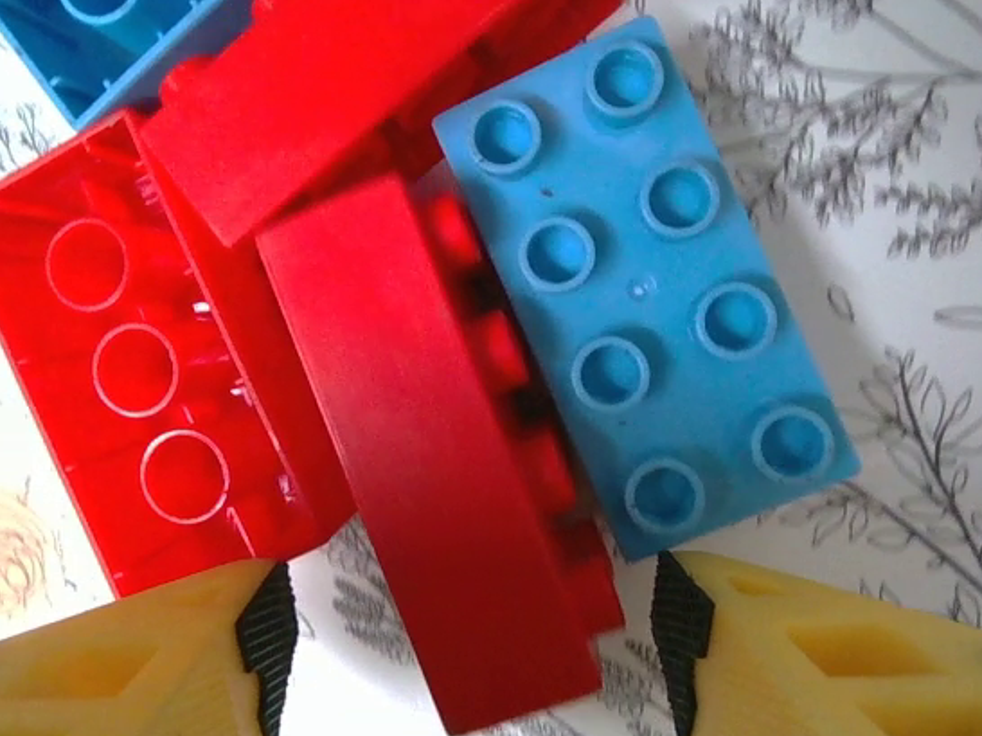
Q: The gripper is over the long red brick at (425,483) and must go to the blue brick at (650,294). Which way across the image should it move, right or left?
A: right
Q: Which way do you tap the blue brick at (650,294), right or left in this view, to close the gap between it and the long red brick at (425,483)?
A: left
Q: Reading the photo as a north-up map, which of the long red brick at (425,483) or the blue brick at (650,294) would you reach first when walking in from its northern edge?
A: the blue brick
